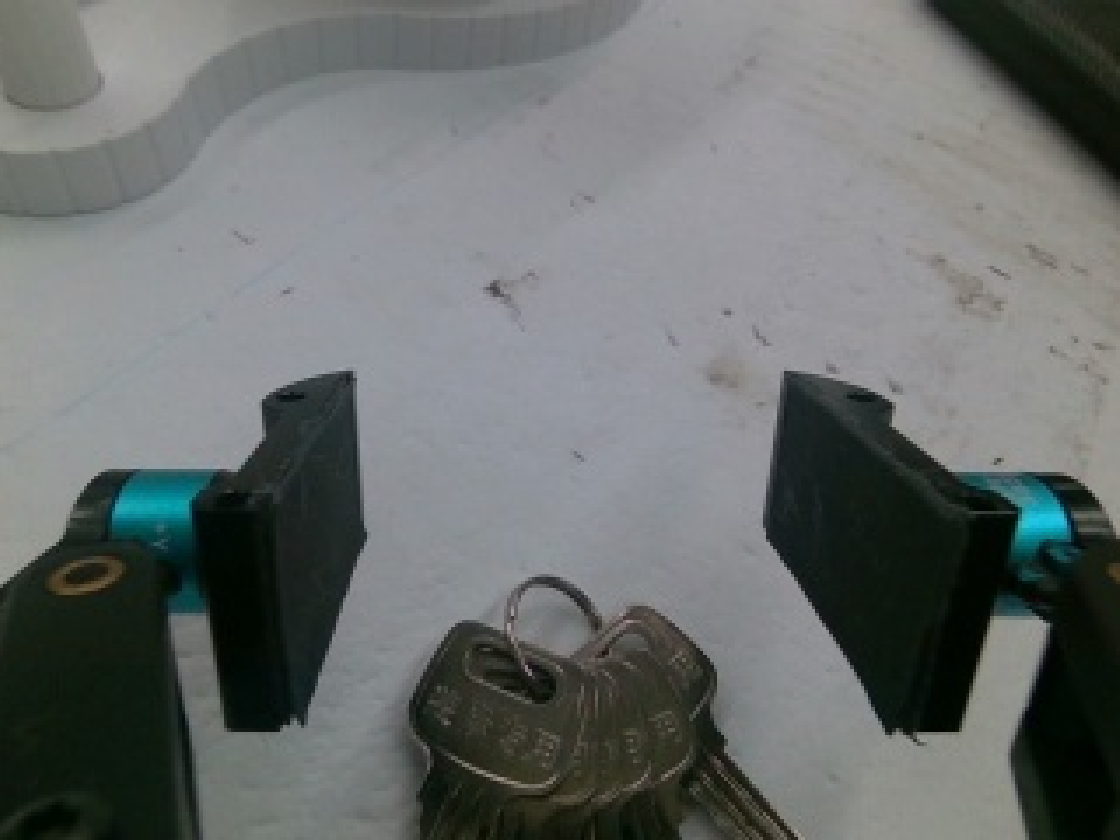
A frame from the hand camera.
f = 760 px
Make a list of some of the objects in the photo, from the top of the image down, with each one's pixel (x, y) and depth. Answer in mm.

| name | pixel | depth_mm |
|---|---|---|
| silver key | [488, 743] | 107 |
| silver key | [673, 750] | 111 |
| silver key | [624, 761] | 109 |
| silver key | [715, 782] | 112 |
| silver key | [579, 796] | 106 |

